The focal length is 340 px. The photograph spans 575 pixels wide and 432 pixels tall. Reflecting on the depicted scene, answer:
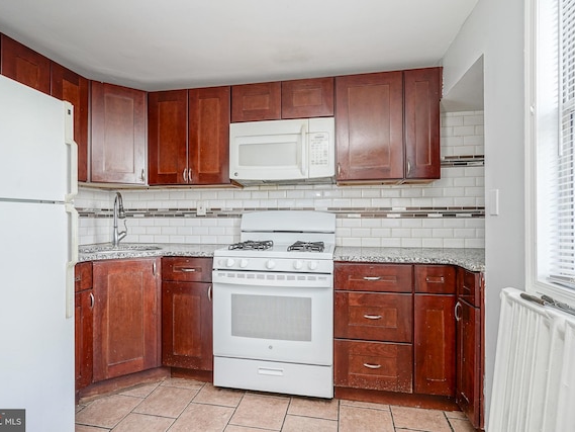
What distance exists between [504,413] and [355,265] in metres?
1.08

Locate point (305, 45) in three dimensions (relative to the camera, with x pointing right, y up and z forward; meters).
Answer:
(0.11, 1.07, 2.11)

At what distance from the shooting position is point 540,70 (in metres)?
1.20

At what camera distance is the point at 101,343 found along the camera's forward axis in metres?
2.20

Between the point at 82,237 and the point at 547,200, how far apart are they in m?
3.05

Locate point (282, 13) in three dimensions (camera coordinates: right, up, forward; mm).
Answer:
(-28, 1084, 1801)

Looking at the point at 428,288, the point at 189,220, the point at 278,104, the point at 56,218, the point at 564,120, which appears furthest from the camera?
the point at 189,220

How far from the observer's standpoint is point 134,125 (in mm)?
2658

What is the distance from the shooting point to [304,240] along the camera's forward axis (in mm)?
2721

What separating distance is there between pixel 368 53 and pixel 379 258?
1348 mm

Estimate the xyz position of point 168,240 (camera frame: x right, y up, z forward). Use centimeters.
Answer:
(-109, -22, 303)

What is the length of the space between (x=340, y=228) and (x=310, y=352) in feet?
3.33

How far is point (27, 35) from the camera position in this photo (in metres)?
1.95

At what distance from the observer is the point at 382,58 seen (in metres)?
2.31

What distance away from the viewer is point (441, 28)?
1.97 meters

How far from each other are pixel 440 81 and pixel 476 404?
1992 mm

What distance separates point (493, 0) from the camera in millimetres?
1562

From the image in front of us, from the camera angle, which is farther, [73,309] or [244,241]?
[244,241]

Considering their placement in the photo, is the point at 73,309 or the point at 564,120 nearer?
the point at 564,120

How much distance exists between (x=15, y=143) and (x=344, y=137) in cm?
190

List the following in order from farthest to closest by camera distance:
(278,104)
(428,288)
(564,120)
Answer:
(278,104) → (428,288) → (564,120)

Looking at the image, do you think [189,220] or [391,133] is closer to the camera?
[391,133]

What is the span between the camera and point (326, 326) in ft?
7.09
